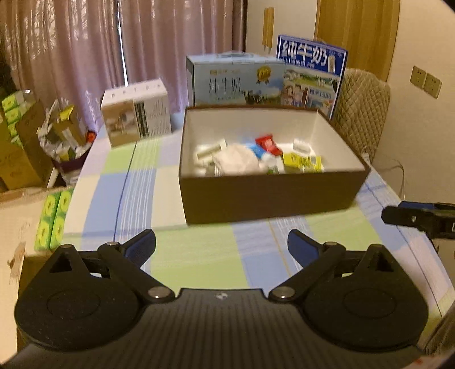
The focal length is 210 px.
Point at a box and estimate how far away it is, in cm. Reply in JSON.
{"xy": [229, 197], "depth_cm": 33.5}
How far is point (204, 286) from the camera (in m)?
0.295
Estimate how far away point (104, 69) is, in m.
1.065
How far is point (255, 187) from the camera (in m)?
0.322
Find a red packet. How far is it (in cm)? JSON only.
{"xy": [266, 142], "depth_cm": 52.8}
